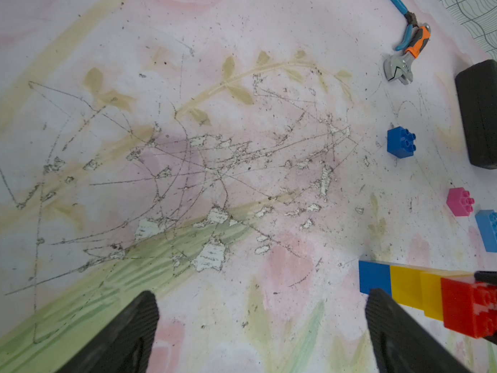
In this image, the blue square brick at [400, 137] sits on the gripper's right.
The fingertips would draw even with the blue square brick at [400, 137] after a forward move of 0.251 m.
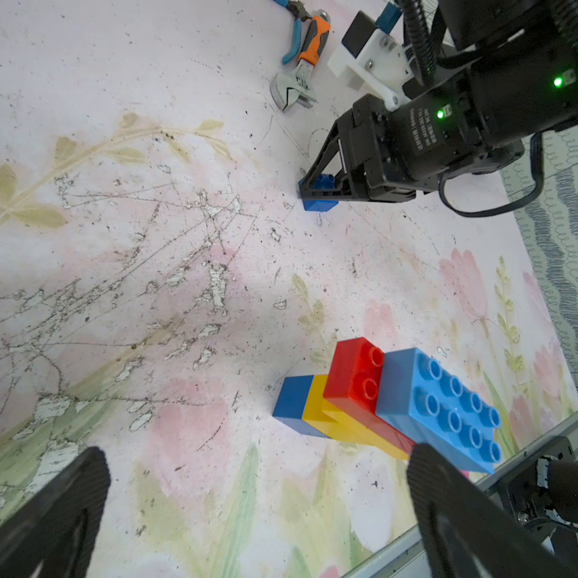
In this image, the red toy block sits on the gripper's right.
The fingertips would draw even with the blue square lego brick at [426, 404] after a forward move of 0.043 m.
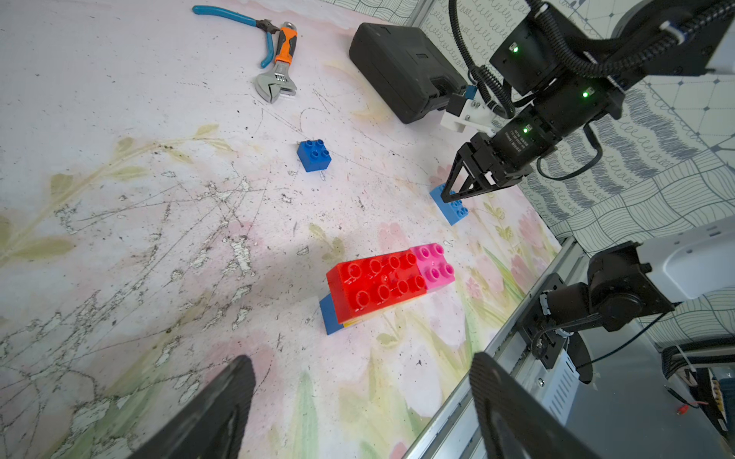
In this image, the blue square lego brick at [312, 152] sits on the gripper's left.
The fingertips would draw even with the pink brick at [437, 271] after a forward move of 0.091 m.
